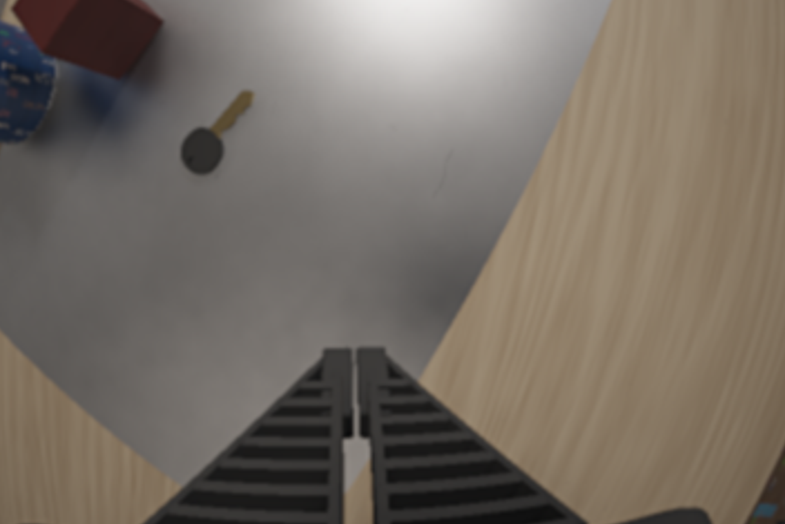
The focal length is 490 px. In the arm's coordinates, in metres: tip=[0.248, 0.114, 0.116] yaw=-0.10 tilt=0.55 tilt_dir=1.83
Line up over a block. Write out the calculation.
Block: pixel (83, 14)
Spot straight below the gripper: (402, 289)
Offset right in the picture: about -0.135 m
Offset up in the picture: about 0.129 m
Picture right, in the arm's axes = (cos(yaw), sin(yaw)) = (cos(-0.10), sin(-0.10)) = (0.995, -0.100)
Picture up, in the arm's axes = (-sin(yaw), cos(yaw)) = (0.100, 0.995)
Move = offset right * picture right + offset up * picture up = -0.135 * (0.995, -0.100) + 0.129 * (0.100, 0.995) = (-0.121, 0.142) m
Goal = tip + move = (0.248, 0.114) + (-0.121, 0.142) = (0.127, 0.256) m
Distance to move = sqrt((-0.121)^2 + 0.142^2) = 0.187 m
Lined up already (within 0.02 m)? 0.187 >= 0.02, so no
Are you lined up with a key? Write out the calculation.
Key: pixel (210, 139)
Spot straight below the gripper: (402, 289)
Offset right in the picture: about -0.092 m
Offset up in the picture: about 0.072 m
Picture right, in the arm's axes = (cos(yaw), sin(yaw)) = (cos(-0.10), sin(-0.10)) = (0.995, -0.100)
Picture up, in the arm's axes = (-sin(yaw), cos(yaw)) = (0.100, 0.995)
Move = offset right * picture right + offset up * picture up = -0.092 * (0.995, -0.100) + 0.072 * (0.100, 0.995) = (-0.084, 0.081) m
Goal = tip + move = (0.248, 0.114) + (-0.084, 0.081) = (0.164, 0.195) m
Distance to move = sqrt((-0.084)^2 + 0.081^2) = 0.117 m
Lined up (within 0.02 m)? 0.117 >= 0.02, so no
